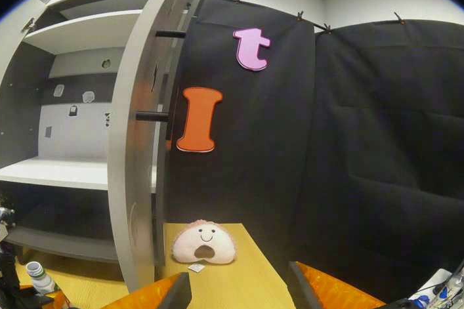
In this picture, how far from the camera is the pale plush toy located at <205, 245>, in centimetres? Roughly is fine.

65 cm.

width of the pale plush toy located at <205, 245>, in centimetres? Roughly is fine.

20 cm.

